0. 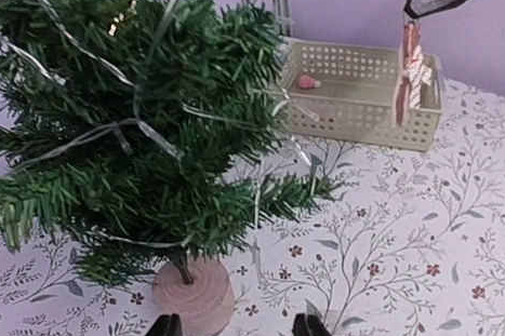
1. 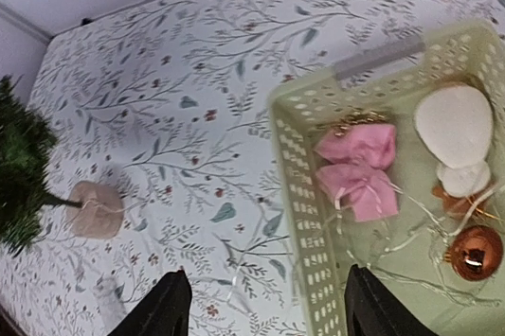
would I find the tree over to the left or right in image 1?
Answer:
left
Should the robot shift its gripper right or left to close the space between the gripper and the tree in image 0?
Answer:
left
